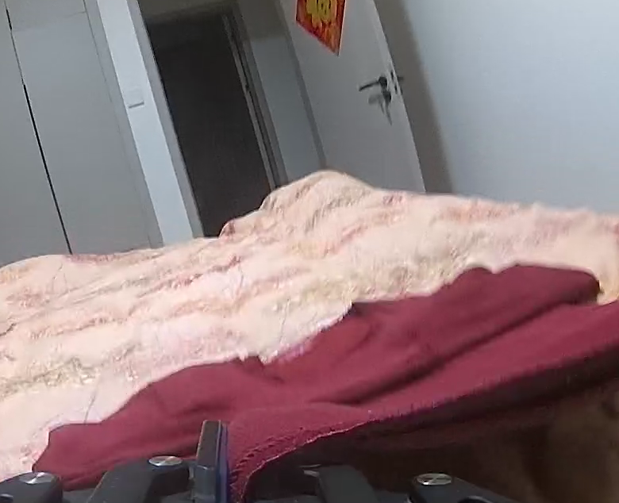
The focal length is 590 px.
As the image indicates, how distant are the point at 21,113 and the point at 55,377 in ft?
8.323

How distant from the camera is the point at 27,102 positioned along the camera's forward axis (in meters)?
2.801

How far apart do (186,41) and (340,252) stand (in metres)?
4.050

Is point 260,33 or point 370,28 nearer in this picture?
point 370,28

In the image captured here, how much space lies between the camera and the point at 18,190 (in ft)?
9.280

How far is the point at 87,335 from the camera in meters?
0.952

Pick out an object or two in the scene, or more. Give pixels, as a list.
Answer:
- bed [39,335]

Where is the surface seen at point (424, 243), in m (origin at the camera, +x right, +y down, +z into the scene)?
(0.182, -0.013, 0.922)

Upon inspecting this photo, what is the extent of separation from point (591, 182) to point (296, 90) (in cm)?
273.4

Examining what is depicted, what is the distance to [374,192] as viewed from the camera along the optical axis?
143.9 cm

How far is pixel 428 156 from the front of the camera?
304.4 cm

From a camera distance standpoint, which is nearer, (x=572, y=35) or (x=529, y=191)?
(x=572, y=35)

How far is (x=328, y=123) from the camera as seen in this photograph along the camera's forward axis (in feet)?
10.370

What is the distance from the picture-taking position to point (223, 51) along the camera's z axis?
15.316 ft

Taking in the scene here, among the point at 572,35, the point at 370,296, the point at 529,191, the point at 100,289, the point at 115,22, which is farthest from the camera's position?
the point at 115,22

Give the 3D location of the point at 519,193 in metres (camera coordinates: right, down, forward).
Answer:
(0.917, -0.257, 2.467)

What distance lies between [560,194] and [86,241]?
7.525 feet

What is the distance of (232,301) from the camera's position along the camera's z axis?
0.941 meters
